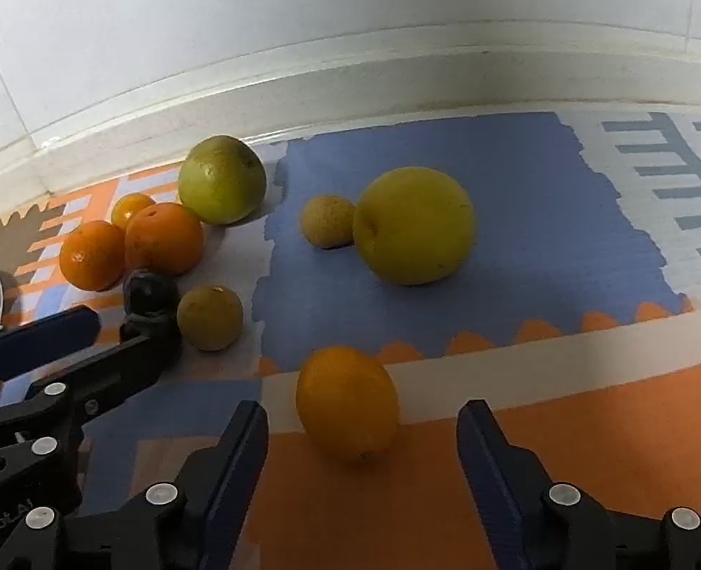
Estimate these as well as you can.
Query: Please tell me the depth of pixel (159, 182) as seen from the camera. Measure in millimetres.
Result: 285
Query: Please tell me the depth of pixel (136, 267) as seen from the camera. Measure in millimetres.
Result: 201
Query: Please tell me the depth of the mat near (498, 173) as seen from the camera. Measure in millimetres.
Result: 232
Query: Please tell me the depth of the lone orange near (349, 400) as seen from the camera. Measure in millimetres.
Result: 127
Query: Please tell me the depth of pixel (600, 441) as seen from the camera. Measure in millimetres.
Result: 125
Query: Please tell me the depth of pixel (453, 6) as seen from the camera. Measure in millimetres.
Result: 257
